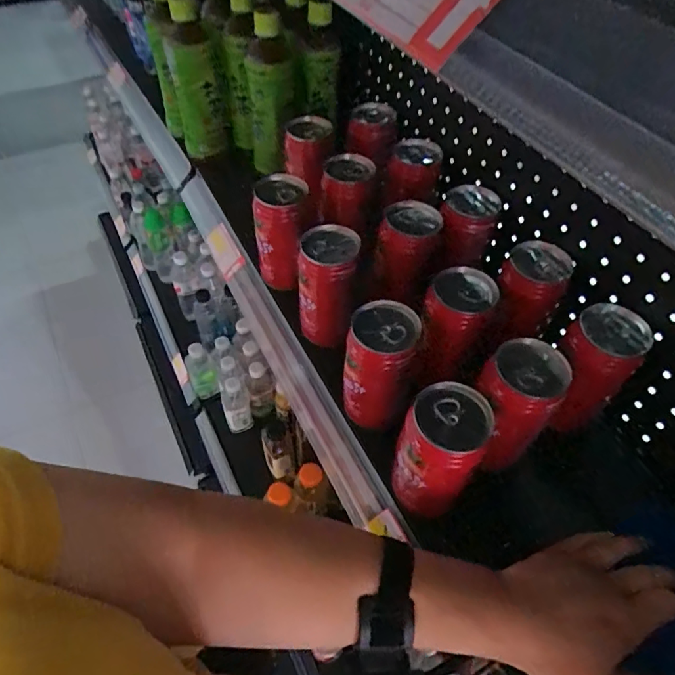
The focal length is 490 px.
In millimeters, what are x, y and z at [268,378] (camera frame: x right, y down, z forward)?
(-152, 91, 1082)

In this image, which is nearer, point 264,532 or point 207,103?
point 264,532

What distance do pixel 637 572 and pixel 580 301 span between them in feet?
0.79

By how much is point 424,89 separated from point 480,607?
53.0 cm

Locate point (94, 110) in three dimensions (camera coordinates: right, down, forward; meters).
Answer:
(-1.095, -1.021, 2.199)

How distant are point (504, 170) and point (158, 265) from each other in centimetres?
125.0

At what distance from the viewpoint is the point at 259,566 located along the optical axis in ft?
1.04

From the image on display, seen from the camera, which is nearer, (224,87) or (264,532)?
(264,532)

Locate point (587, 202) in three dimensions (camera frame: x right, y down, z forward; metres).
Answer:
(0.225, -0.121, 0.438)

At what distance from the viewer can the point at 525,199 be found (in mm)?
496

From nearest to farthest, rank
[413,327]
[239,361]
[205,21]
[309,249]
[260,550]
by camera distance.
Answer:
1. [260,550]
2. [413,327]
3. [309,249]
4. [205,21]
5. [239,361]

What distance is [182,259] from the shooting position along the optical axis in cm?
130.6

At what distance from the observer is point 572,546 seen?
0.39 m

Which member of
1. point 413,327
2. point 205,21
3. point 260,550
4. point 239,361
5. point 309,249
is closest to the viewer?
point 260,550

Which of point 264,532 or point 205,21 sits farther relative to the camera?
point 205,21

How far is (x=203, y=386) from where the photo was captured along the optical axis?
3.995 feet

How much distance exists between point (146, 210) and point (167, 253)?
141 mm

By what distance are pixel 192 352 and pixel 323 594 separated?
3.041ft

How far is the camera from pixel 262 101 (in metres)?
0.67

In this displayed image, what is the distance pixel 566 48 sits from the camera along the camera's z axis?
1.408ft

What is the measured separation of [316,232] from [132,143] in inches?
72.04

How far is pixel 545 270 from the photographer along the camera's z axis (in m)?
0.46

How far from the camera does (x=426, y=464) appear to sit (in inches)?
14.44
